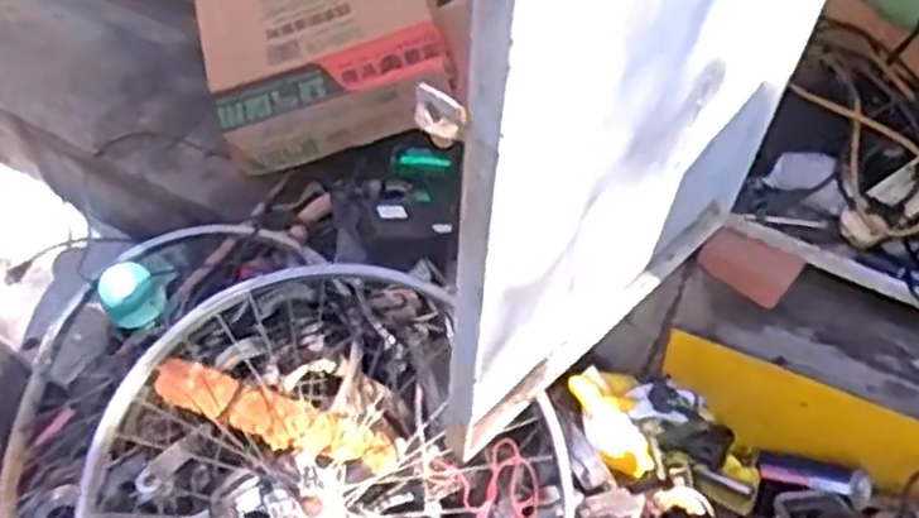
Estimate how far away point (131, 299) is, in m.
1.393
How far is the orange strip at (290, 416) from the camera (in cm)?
116.4
